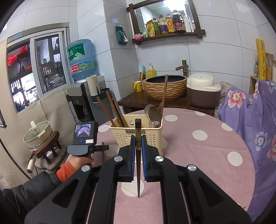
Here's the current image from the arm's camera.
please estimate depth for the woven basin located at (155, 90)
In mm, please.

745 millimetres

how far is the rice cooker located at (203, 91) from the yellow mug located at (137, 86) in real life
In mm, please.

716 millimetres

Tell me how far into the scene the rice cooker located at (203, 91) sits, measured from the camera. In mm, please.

505 millimetres

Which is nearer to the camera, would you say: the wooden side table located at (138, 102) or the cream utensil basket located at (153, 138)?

the cream utensil basket

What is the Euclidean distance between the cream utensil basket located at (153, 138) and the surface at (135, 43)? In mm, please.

1166 millimetres

